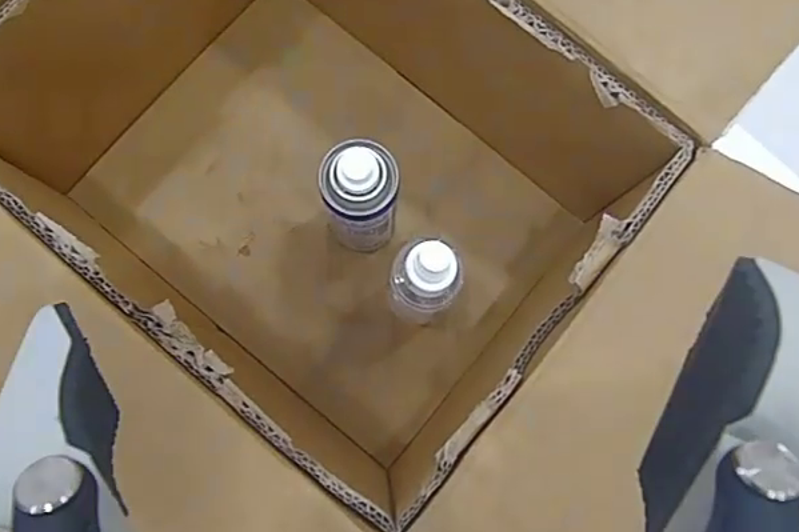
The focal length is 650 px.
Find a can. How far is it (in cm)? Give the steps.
Location: (355, 179)
Endpoints: (320, 195), (396, 195)
Size in pixels = 396 - 320 = 76 px
True size: about 4.1 cm
Depth = focal length * true size / size in pixels = 650 * 4.1 / 76 = 35.1 cm
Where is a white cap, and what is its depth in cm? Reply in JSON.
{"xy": [432, 267], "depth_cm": 32.6}
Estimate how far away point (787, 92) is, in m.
1.19
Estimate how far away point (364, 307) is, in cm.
43.8
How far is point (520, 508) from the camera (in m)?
0.27
